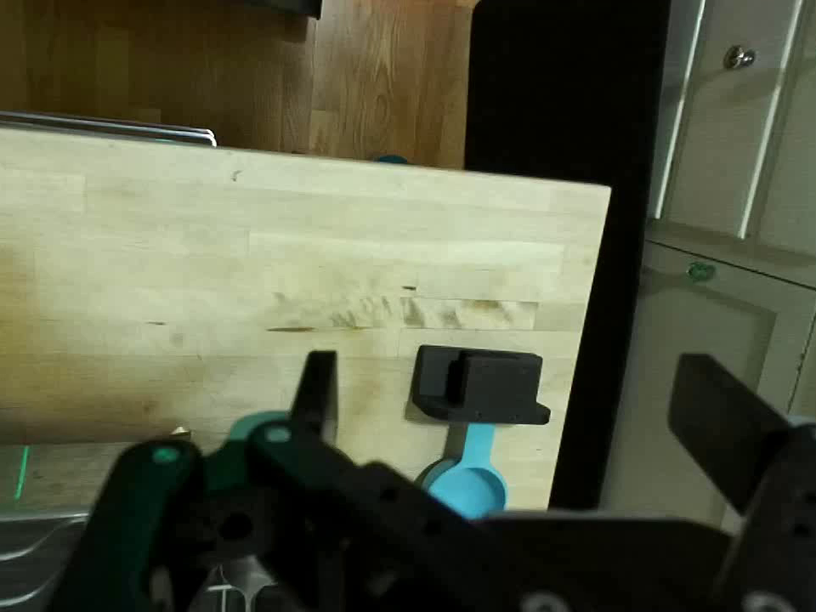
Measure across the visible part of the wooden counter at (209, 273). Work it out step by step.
Physical span ~ 19.8 cm
Edge pixels: (193, 433), (223, 148)
Span in pixels = sqrt((223 - 193)**2 + (433 - 148)**2) = 287 px
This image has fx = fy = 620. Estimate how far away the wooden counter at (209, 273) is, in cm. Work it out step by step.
Distance = focal length * physical span / span in pixels = 620 * 19.8 / 287 = 42.8 cm
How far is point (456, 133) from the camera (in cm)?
137.8
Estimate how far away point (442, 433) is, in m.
0.49
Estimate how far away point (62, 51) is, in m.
1.12
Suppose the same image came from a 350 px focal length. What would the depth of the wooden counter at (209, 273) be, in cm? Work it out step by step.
Distance = focal length * physical span / span in pixels = 350 * 19.8 / 287 = 24.1 cm
